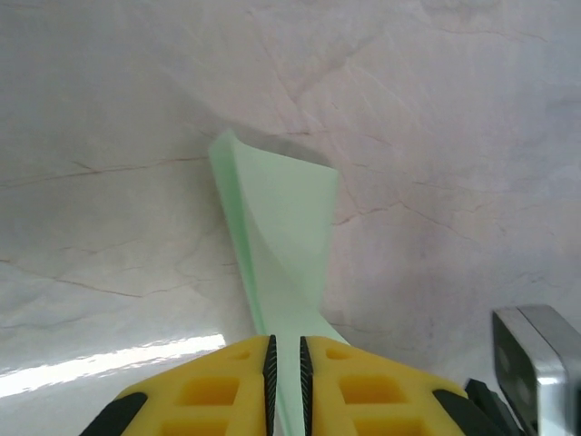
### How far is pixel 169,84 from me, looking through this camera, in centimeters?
I'd estimate 13.7 centimeters.

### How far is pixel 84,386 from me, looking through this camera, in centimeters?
I'd estimate 13.4 centimeters.

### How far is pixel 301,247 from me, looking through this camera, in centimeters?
I'd estimate 18.4 centimeters.

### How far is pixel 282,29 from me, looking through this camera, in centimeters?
I'd estimate 16.1 centimeters.

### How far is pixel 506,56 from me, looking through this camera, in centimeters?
I'd estimate 27.0 centimeters.

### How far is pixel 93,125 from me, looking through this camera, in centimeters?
I'd estimate 12.5 centimeters.

